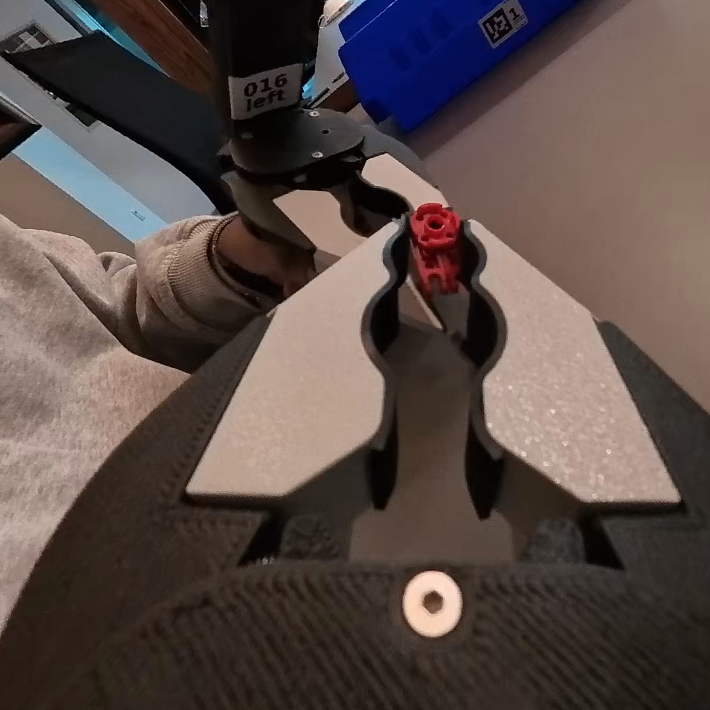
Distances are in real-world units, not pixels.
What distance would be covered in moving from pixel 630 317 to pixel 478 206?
14.9 centimetres

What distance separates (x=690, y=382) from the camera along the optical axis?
0.148 metres

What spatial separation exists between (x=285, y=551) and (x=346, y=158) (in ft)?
0.719

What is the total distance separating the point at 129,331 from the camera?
0.391 meters

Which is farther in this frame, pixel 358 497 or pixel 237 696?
pixel 358 497

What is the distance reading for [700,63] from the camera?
0.724 ft

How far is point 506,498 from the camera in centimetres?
7.5

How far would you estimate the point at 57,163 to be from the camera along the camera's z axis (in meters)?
3.848

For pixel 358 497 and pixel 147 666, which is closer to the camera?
pixel 147 666

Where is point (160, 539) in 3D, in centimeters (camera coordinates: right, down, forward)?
(-2.2, 2.1, 6.9)

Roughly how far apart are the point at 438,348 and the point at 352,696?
8.04 inches

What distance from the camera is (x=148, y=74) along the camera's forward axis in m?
1.251

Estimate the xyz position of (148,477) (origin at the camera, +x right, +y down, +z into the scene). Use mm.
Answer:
(-27, 15, 76)

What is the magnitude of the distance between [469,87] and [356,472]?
46.8 centimetres

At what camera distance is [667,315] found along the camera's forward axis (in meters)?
0.165

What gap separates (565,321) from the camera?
0.088 meters

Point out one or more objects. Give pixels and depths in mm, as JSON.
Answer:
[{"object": "blue bin", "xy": [490, 5], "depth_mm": 374}]
